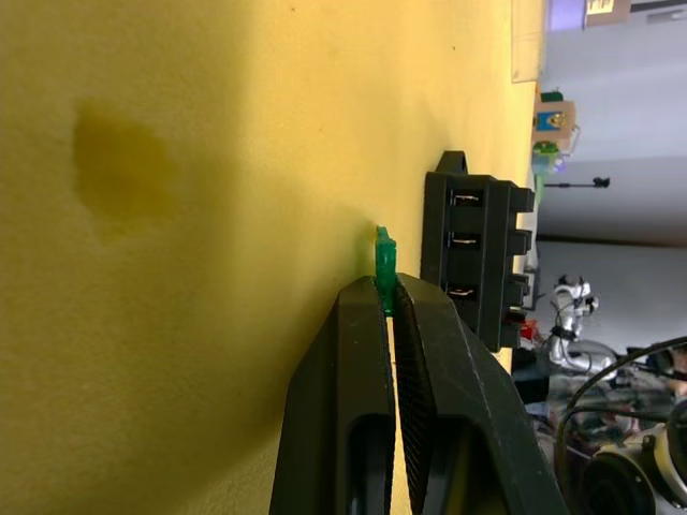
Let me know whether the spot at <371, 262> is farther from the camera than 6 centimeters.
Yes
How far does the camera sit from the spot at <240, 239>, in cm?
6.9 centimeters
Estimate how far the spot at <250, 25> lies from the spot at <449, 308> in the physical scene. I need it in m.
0.059 meters
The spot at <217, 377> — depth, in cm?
6.6 centimeters
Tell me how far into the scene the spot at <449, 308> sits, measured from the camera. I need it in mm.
77 millimeters
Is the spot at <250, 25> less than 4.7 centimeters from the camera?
No
